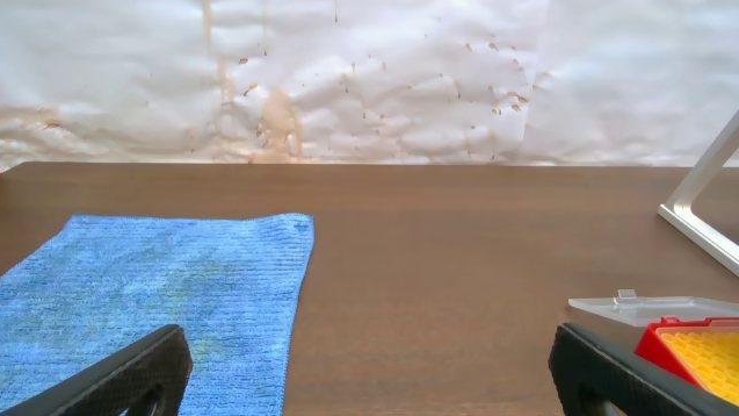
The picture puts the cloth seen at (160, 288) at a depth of 35.0 cm.
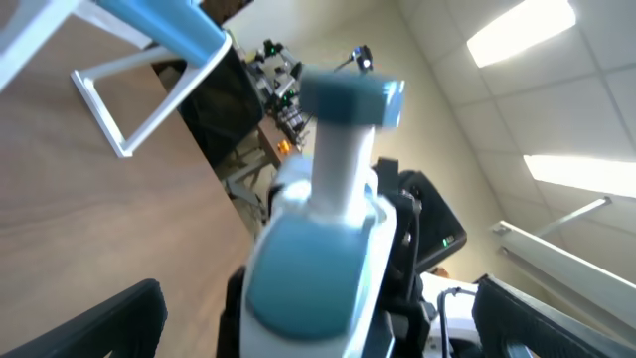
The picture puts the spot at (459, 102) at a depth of 433.2 cm.
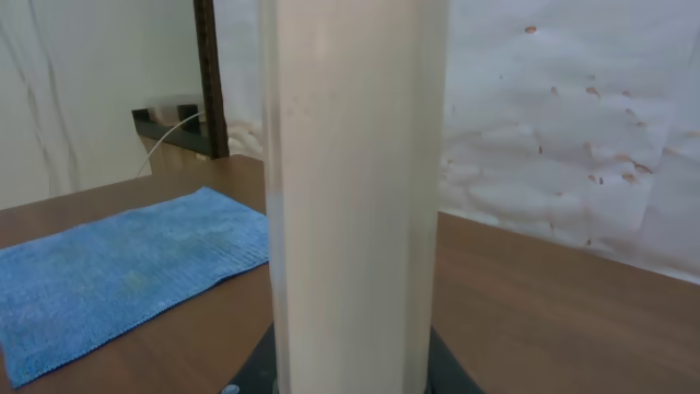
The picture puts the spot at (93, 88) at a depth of 140.0 cm.
